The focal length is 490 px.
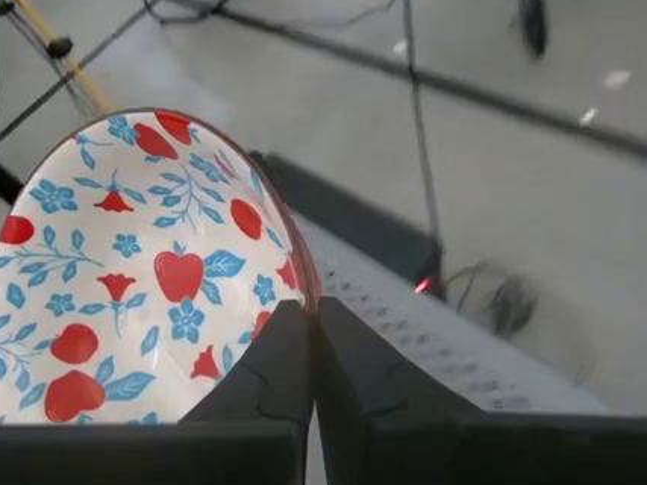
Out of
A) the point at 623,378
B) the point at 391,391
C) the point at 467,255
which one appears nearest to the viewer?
the point at 391,391

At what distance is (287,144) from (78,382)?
169.8 cm

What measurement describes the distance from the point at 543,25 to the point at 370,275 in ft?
5.512

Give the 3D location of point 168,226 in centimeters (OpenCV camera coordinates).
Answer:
(-5.3, -0.5, 16.4)

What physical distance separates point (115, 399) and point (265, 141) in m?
1.744

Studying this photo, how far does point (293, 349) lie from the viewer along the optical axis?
79 millimetres

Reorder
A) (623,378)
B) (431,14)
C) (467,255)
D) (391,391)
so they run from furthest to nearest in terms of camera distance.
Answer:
(431,14), (467,255), (623,378), (391,391)

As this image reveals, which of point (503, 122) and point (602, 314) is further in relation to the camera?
point (503, 122)

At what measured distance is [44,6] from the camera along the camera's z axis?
113.02 inches

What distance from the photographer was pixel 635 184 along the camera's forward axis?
1.437 metres

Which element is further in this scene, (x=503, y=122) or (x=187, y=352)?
(x=503, y=122)

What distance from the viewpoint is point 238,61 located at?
213.7 centimetres

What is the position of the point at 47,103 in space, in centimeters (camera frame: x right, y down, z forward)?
(-136.8, -69.0, 226.6)

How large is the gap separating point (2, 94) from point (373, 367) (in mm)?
3033

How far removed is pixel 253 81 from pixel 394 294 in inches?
73.69

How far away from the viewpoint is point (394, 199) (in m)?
1.578

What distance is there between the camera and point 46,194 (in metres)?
0.150

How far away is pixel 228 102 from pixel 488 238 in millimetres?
1175

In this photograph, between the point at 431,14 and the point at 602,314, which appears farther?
the point at 431,14

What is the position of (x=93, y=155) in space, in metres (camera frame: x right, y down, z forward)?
(-0.073, -0.028, 0.147)

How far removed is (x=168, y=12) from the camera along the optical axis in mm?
2479

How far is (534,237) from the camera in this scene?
4.642ft

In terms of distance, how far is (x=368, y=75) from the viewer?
190.0 cm
